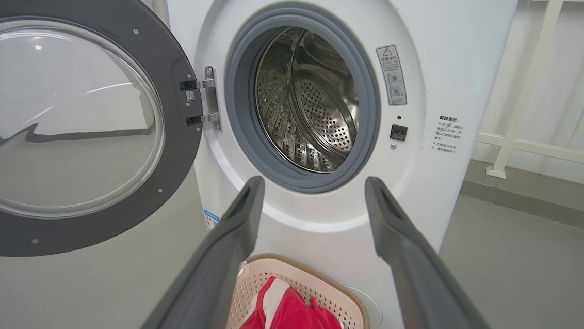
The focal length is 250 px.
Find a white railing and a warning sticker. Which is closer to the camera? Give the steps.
White railing: at (506, 141), depth ≈ 105.9 cm
Warning sticker: at (387, 53), depth ≈ 34.2 cm
Compare the depths: 34.2 < 105.9
Answer: warning sticker
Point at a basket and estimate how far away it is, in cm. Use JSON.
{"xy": [263, 266], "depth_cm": 58.6}
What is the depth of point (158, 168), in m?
0.50
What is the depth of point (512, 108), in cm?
110.2
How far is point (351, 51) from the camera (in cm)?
36.7
